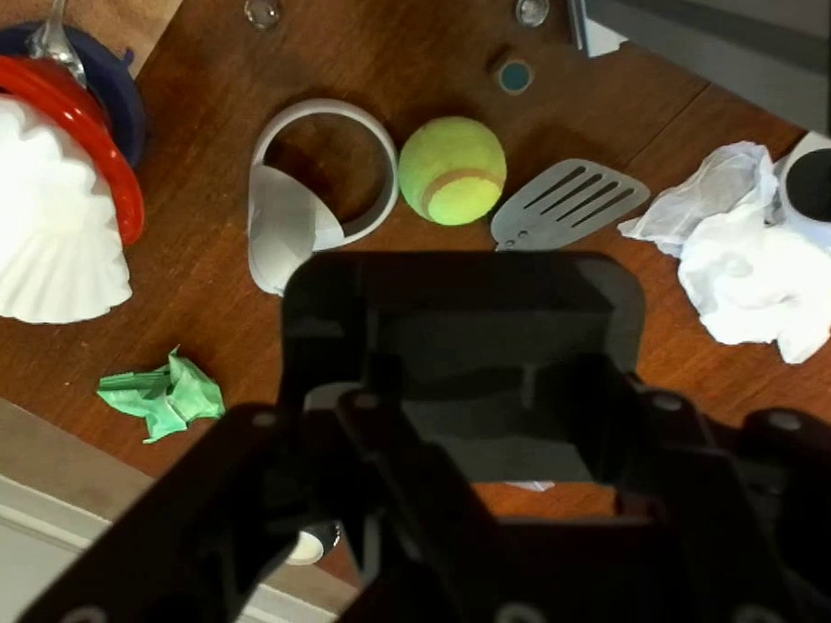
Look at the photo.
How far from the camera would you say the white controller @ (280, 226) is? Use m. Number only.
0.360
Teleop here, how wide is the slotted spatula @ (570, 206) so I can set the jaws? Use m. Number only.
0.090
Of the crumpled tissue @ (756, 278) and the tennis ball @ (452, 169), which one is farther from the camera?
crumpled tissue
